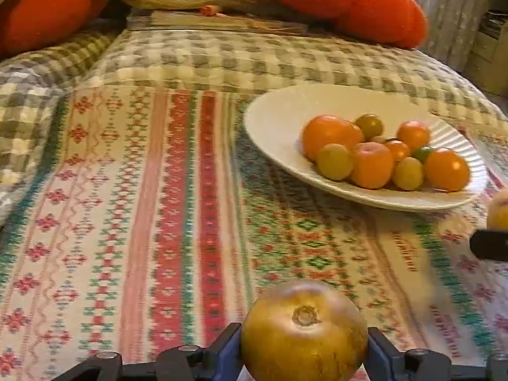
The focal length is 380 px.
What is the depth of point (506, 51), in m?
1.889
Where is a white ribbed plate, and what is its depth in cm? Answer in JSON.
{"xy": [277, 118], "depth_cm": 32.0}
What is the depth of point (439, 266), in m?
0.259
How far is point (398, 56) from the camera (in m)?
0.456
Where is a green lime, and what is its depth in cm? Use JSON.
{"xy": [335, 164], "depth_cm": 26.8}
